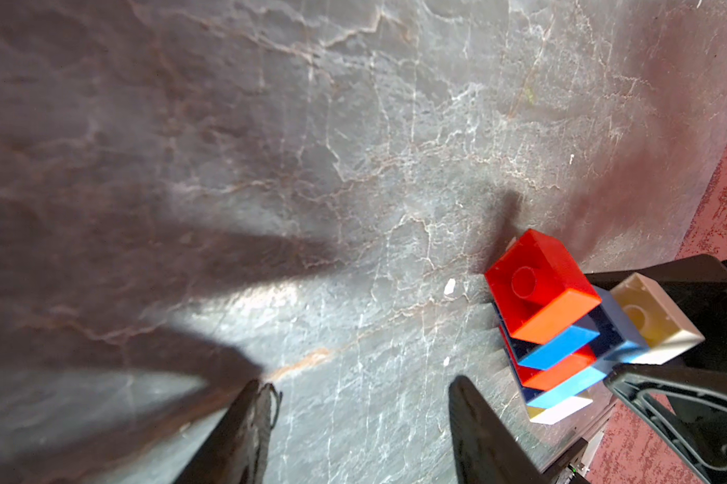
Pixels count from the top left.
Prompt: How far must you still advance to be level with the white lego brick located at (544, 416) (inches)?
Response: around 2.1 in

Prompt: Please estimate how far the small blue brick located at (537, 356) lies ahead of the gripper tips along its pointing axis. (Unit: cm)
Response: around 4.7 cm

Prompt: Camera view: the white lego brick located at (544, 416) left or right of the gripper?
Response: right

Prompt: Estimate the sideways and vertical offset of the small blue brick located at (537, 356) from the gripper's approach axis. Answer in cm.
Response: right 7.9 cm / down 4.1 cm

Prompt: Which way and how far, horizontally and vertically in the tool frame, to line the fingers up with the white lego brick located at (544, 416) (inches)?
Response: right 3.9 in / down 3.7 in

